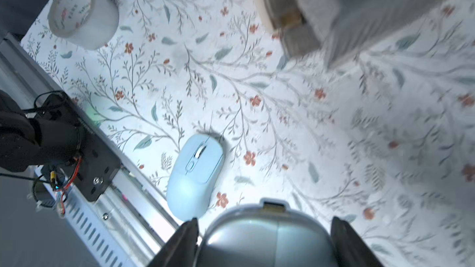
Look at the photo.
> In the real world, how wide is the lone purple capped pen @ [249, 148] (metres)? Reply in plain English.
The camera can't see the lone purple capped pen from here.
> Give a pixel on a pale blue mouse, and its distance along the optical axis in metres.
[195, 176], 0.276m
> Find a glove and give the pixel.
The camera can't see the glove from here.
